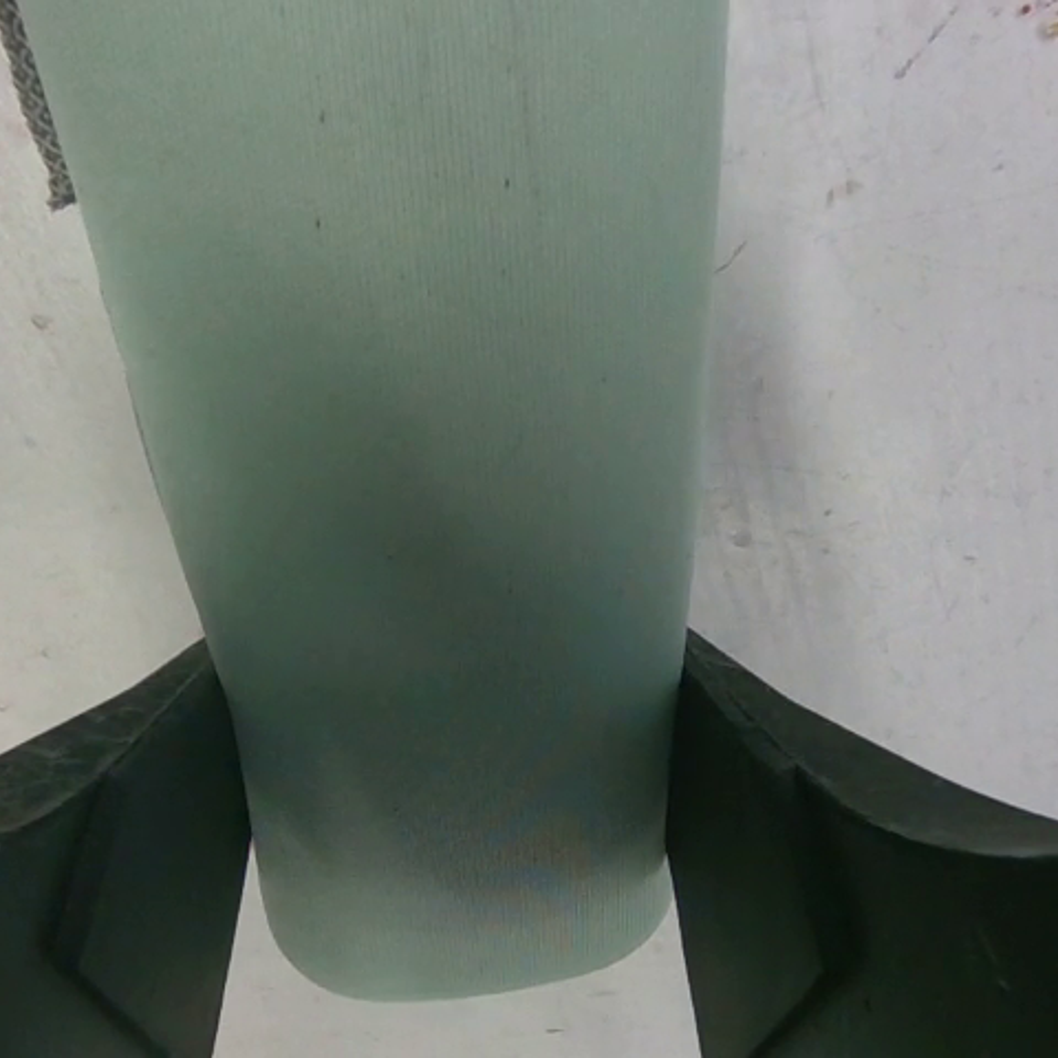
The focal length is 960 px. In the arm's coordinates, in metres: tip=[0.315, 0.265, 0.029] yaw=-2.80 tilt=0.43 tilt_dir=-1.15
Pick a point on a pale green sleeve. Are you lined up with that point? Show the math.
Pale green sleeve: pixel (433, 441)
Spot straight below the gripper: (458, 644)
Gap right in the picture ≈ 0.000 m
Gap up in the picture ≈ 0.048 m
Picture right, in the arm's axes = (cos(yaw), sin(yaw)) = (cos(-2.80), sin(-2.80)) = (-0.942, -0.335)
Picture up, in the arm's axes = (-sin(yaw), cos(yaw)) = (0.335, -0.942)
Move = gap right · picture right + gap up · picture up = 0.000 · (-0.942, -0.335) + 0.048 · (0.335, -0.942) = (0.016, -0.045) m
Goal = tip + move = (0.315, 0.265) + (0.016, -0.045) = (0.331, 0.220) m
Distance to move = √(0.016² + (-0.045)²) = 0.048 m
Lined up (within 0.02 m)? 0.048 ≥ 0.02, so no
